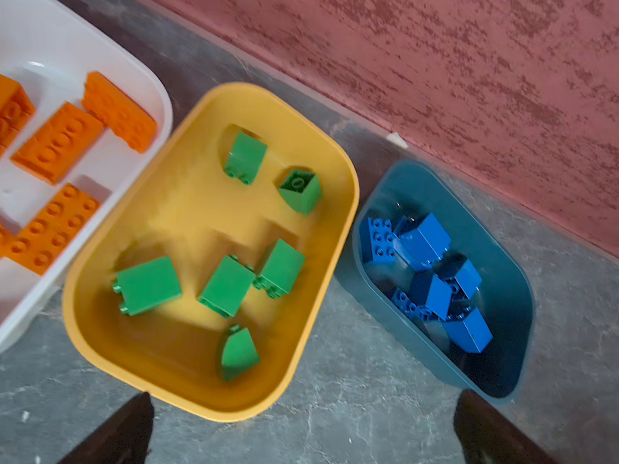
Toward the studs-up orange brick at 108,104, the green lego at 147,284 must move in the image in this vertical direction: up.
Left/right direction to push the orange lego at 50,153 to the green lego at 147,284: right.
Looking at the image, the orange lego at 50,153 is positioned relative to the green lego at 147,284 in this vertical direction: up.
With the camera unmoved, the horizontal direction the studs-up orange brick at 108,104 must move in to be centred is right.
